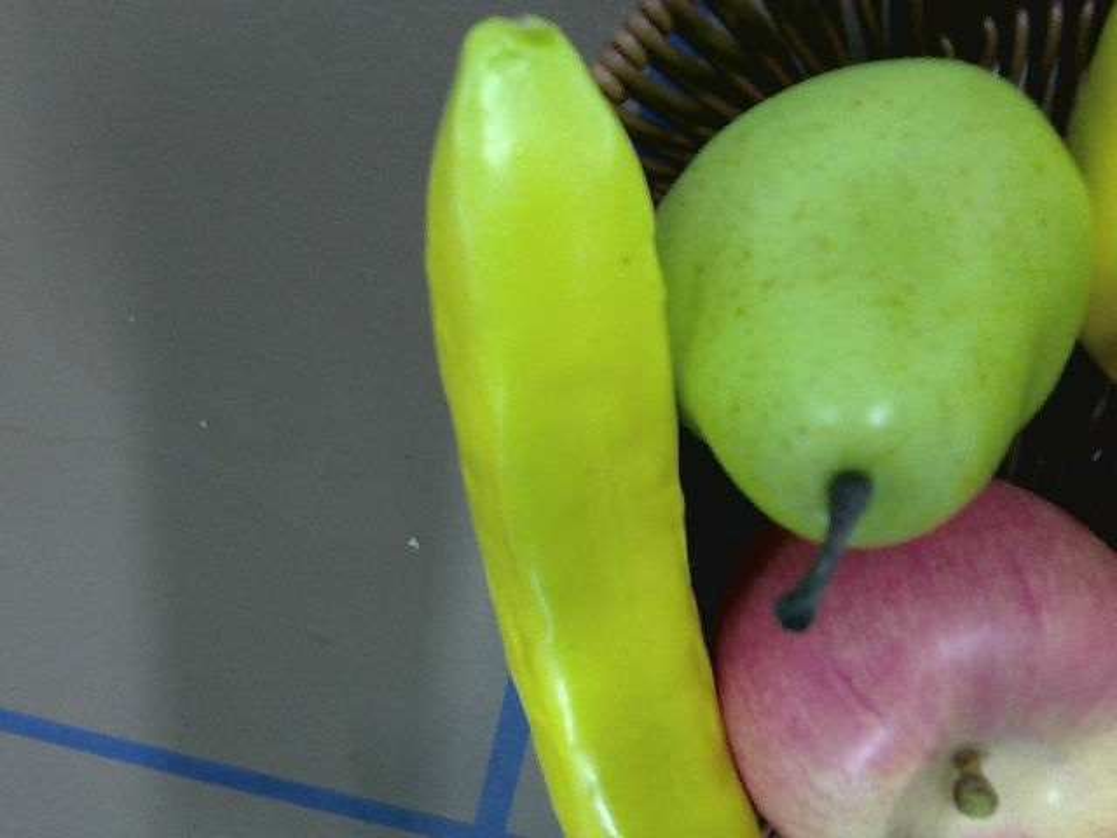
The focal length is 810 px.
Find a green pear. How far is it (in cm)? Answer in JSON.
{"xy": [878, 240], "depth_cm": 10.7}
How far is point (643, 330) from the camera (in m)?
0.115
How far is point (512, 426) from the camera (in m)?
0.115
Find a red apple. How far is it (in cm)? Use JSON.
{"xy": [952, 673], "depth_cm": 12.8}
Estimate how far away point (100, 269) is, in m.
0.200
